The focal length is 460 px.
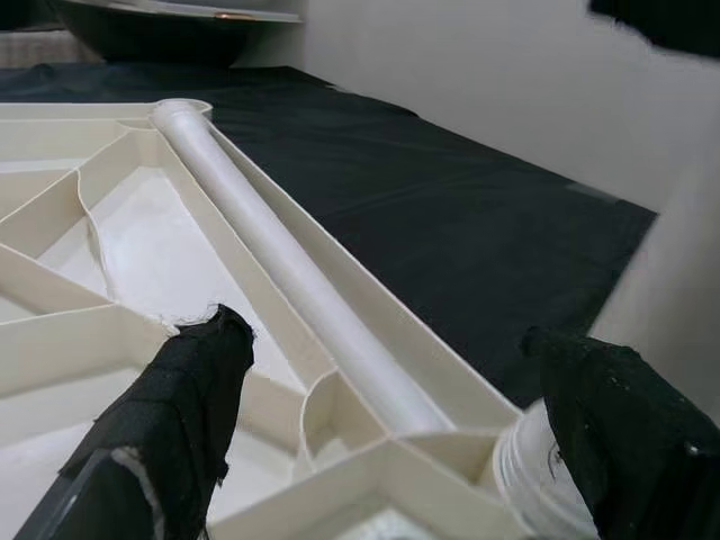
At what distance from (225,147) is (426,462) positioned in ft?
0.964

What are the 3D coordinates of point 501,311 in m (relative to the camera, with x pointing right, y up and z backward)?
(0.088, -0.027, -0.302)

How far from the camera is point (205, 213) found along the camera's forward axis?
0.972 ft

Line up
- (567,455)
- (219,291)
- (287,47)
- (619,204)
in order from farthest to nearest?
(287,47) > (619,204) > (219,291) > (567,455)

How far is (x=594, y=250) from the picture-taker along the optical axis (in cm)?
41.1

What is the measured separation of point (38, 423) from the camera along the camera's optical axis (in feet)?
0.559

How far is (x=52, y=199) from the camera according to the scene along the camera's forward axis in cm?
27.2

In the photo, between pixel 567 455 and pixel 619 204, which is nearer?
pixel 567 455

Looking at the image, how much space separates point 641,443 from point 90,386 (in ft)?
0.644

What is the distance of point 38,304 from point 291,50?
0.775m

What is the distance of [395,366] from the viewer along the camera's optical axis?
7.92 inches

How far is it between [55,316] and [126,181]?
0.603ft

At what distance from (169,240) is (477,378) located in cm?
20.4

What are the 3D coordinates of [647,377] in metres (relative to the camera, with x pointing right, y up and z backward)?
(0.045, -0.017, -0.074)

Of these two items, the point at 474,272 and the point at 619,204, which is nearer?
the point at 474,272

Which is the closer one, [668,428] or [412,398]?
[668,428]

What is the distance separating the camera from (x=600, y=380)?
78 millimetres

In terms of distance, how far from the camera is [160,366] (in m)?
0.073

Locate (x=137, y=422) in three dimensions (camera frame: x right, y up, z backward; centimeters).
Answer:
(-3.1, -2.0, -6.1)

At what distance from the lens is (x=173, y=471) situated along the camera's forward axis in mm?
65

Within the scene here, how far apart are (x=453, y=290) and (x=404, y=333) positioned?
0.366ft

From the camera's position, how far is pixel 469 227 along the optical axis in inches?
16.09

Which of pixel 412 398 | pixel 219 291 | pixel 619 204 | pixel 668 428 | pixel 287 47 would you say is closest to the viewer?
pixel 668 428
